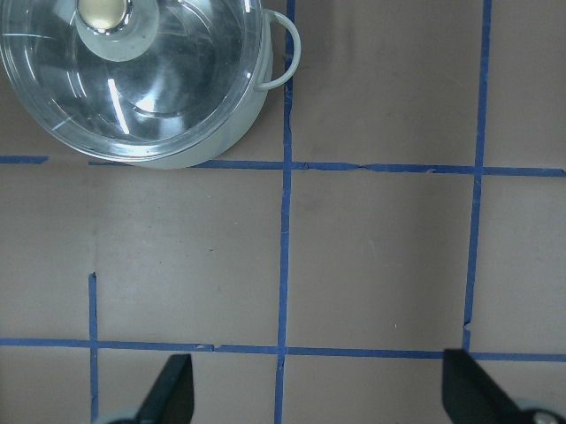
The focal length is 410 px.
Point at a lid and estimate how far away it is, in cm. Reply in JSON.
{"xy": [130, 79], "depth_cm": 41.7}
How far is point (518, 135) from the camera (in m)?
0.504
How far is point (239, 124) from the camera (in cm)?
42.7
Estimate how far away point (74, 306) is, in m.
0.533
